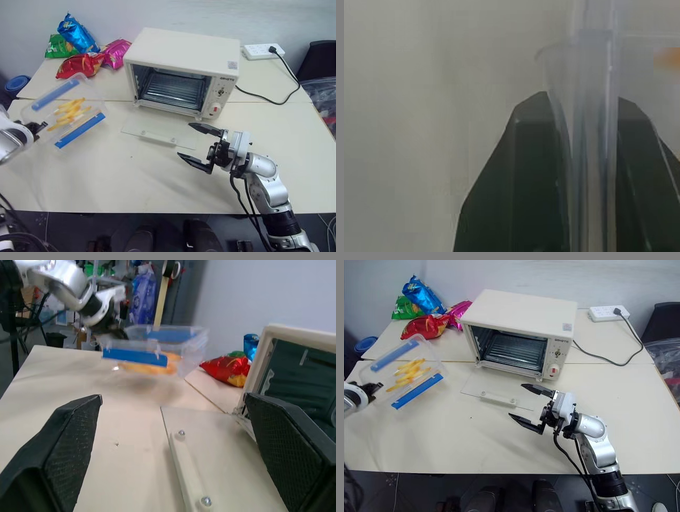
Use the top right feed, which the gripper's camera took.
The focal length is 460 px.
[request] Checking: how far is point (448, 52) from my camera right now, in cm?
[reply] It's about 15.5cm away.
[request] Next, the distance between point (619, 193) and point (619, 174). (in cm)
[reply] ~0.3cm
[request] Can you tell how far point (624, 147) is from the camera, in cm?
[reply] 7.3cm or so.
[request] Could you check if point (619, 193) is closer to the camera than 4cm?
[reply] no
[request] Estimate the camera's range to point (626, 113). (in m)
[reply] Roughly 0.080m.
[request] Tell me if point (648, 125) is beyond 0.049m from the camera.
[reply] yes
